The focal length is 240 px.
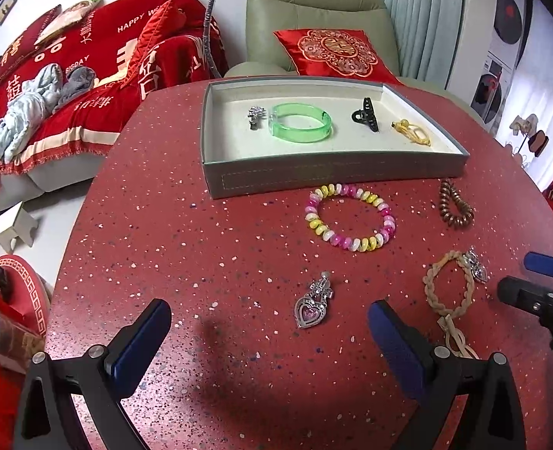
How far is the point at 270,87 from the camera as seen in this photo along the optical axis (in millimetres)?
308

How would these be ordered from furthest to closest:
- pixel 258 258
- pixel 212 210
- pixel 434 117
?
pixel 434 117 → pixel 212 210 → pixel 258 258

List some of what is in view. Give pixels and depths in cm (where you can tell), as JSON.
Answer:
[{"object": "braided bracelet", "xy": [449, 287]}, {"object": "silver brooch", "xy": [256, 117], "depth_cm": 26.3}, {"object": "red blanket", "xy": [87, 119], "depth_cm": 61.1}, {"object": "yellow cord", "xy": [413, 131]}, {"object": "grey tray", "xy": [336, 175], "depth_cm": 19.2}, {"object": "brown spiral tie", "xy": [456, 208]}]

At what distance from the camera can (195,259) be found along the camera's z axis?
15.5 cm

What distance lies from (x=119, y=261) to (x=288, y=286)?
128mm

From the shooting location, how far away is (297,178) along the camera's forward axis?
0.186 m

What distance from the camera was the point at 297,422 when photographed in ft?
0.306

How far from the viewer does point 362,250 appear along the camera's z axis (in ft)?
0.519

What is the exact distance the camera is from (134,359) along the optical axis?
0.067 m

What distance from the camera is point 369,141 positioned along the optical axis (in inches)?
9.79

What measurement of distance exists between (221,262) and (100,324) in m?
0.101

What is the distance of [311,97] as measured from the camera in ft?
1.079

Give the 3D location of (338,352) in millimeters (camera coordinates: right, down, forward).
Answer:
(36, 72, 118)

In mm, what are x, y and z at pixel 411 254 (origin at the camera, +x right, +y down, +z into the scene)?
(104, 21, 160)

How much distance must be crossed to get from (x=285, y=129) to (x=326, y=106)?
11.9cm

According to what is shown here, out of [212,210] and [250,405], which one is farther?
[212,210]

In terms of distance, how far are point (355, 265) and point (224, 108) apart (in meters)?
0.267

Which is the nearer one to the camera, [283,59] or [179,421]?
[179,421]
